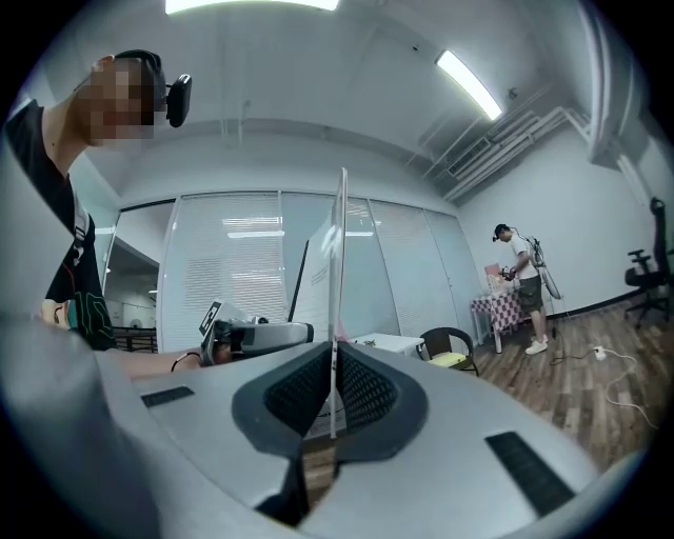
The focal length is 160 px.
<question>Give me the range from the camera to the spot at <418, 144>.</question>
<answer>2.12 meters.</answer>
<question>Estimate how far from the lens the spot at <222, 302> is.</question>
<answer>0.19 meters.</answer>
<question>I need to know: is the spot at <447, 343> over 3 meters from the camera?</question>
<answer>No.</answer>
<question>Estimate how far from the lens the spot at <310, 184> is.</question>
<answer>1.72 meters.</answer>
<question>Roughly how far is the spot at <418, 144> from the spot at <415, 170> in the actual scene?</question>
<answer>0.60 meters.</answer>
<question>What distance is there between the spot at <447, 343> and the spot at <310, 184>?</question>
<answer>2.29 meters.</answer>
